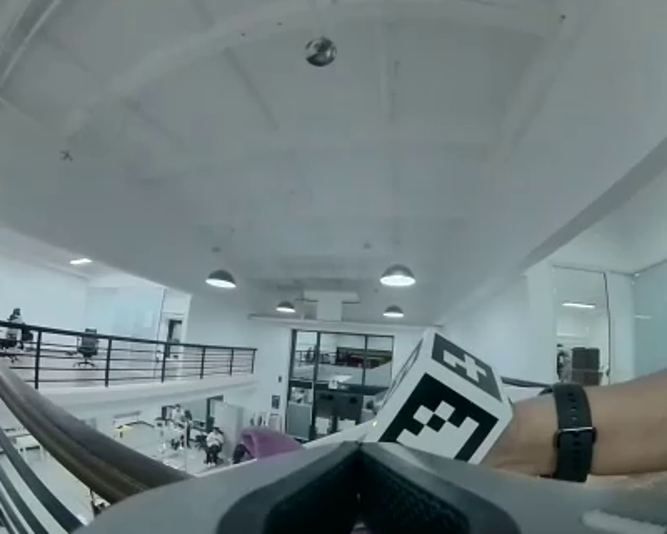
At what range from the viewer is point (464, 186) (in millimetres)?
3270

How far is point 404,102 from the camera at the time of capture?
7.934ft

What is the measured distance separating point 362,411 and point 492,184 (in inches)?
258.37

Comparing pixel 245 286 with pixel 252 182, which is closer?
pixel 252 182

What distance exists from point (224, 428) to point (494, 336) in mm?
7868

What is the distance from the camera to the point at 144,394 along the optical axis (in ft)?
11.576

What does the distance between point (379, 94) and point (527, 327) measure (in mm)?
2891

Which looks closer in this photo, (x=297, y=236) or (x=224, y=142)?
(x=224, y=142)

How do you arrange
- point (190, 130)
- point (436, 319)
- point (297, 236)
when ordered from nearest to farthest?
point (190, 130)
point (297, 236)
point (436, 319)

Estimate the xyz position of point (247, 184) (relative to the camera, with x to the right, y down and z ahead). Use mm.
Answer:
(-1321, -1302, 3875)

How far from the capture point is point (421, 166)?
3150 millimetres

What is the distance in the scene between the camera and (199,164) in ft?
11.442

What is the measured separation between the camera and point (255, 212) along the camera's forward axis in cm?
452.9

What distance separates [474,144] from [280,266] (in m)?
5.034

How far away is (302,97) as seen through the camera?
2.523m

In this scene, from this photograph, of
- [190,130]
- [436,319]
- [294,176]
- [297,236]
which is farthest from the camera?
[436,319]

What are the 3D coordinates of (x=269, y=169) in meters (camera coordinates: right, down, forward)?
(-0.908, -1.401, 3.570)

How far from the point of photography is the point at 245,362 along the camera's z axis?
7080 millimetres

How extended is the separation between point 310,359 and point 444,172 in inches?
249.93

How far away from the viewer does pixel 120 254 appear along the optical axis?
367.7 centimetres

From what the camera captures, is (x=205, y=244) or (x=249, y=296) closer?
(x=205, y=244)

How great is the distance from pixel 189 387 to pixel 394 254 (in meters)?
5.212

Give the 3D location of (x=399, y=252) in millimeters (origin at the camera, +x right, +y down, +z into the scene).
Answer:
(1350, -316, 5144)
